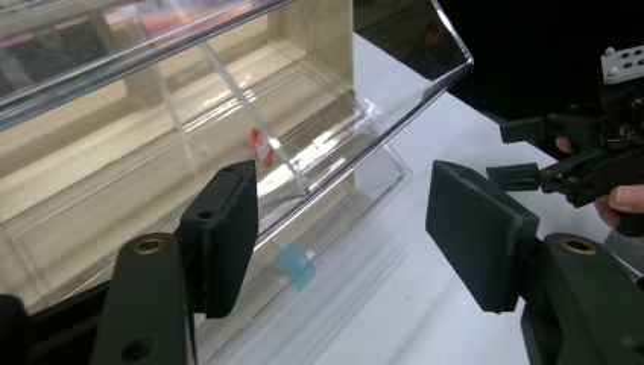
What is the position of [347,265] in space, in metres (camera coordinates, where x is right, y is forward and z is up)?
(0.024, 0.325, -0.081)

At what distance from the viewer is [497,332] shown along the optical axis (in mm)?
304

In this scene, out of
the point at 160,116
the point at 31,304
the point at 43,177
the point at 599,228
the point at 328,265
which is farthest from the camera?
the point at 599,228

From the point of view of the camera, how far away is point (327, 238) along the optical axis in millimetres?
255

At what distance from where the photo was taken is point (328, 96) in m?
0.267

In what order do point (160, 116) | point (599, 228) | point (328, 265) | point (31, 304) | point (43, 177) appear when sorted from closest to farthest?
point (31, 304) < point (43, 177) < point (160, 116) < point (328, 265) < point (599, 228)

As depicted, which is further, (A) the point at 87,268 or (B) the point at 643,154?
(B) the point at 643,154

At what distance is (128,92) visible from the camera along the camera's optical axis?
0.779 feet

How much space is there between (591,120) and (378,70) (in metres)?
0.268

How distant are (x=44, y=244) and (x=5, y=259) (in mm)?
18

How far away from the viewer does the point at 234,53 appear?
28.5cm

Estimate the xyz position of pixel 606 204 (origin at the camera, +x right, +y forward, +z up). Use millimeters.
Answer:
(248, 285, -19)

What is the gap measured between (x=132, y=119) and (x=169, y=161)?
0.049m

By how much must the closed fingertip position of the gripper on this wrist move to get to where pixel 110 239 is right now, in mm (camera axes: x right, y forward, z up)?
(-131, 74, -25)

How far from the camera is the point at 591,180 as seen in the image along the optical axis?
24.7 centimetres

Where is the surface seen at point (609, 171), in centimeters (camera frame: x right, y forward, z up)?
(21.6, 24.5, 0.9)

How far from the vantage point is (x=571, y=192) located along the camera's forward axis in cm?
24.9

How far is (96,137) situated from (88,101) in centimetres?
2.8

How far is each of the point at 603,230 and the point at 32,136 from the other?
54.3 centimetres

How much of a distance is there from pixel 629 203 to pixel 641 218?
0.195ft

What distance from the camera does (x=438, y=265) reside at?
13.19 inches

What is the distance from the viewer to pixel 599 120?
0.972 ft

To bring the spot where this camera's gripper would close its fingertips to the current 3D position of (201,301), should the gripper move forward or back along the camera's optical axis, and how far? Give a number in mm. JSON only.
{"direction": "back", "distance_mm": 37}

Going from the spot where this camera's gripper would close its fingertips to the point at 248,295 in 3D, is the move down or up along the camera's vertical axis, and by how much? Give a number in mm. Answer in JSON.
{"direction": "down", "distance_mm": 70}

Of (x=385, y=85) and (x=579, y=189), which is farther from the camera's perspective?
(x=385, y=85)

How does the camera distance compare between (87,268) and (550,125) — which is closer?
(87,268)

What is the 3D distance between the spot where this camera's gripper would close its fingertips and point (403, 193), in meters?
0.278
